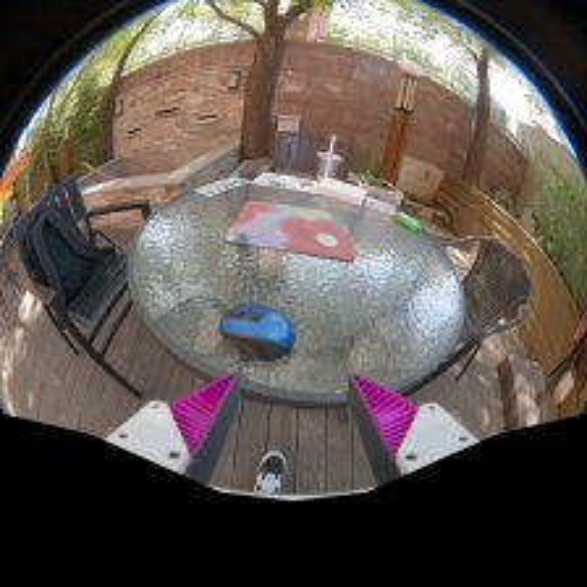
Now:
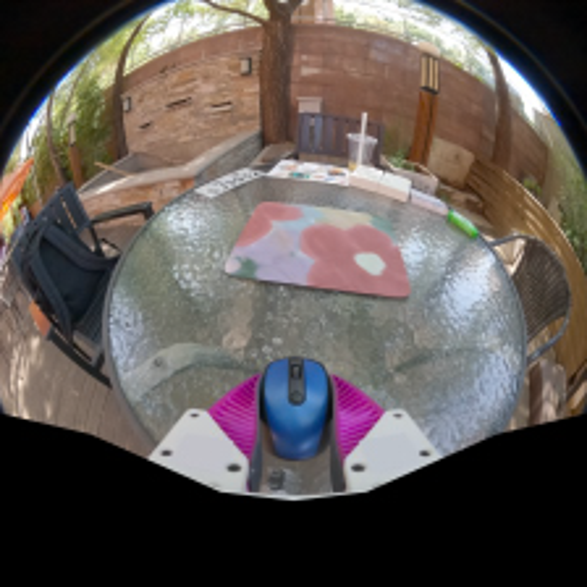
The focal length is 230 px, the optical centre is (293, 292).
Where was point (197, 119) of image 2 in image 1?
[182, 129]
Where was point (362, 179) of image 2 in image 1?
[327, 188]
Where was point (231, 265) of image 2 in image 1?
[231, 236]
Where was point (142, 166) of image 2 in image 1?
[126, 172]
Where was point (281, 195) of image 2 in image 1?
[264, 197]
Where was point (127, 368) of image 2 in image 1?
[151, 296]
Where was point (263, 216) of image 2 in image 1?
[251, 209]
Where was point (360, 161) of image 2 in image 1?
[326, 175]
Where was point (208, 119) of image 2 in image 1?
[192, 130]
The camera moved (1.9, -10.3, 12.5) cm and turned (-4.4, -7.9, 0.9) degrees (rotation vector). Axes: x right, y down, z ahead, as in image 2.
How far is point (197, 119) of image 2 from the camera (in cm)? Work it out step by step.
Same point in image 1: (182, 129)
Lens distortion: too large to triangulate
Depth ≈ 239.3 cm
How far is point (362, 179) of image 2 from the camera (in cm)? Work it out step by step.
Same point in image 1: (327, 188)
Lens distortion: too large to triangulate
Depth ≈ 48.6 cm
